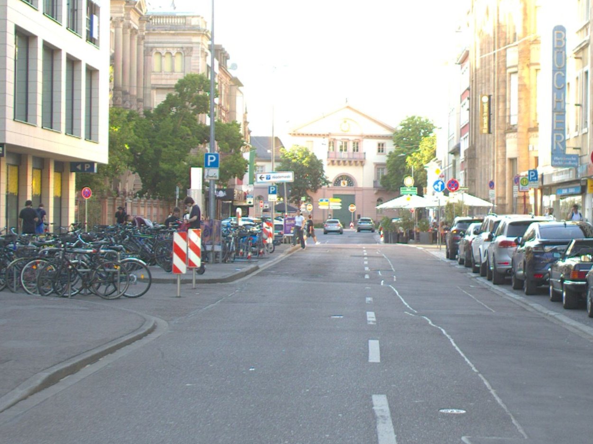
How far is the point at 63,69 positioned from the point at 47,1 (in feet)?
17.6

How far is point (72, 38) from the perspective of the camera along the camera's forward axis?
6566 centimetres

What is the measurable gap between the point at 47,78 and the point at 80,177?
1472cm

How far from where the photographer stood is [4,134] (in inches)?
2236

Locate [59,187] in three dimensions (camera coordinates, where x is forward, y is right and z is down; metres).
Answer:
(71.61, -10.40, -1.50)

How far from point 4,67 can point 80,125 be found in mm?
10713

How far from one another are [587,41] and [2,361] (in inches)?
2287

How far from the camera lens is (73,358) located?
1747cm

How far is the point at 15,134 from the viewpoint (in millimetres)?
56762

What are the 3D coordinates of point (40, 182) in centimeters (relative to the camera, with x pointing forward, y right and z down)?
(6702, -1049, -162)

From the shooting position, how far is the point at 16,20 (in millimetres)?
56757

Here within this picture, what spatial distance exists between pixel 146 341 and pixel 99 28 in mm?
53057

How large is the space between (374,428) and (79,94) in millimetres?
55892

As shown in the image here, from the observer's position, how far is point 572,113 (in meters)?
68.1

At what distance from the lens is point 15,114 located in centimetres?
5676

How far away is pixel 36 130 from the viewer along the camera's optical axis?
59260 millimetres

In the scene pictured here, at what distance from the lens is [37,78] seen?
6204cm

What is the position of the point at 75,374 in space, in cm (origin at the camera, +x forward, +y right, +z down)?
(1558, -211, 145)
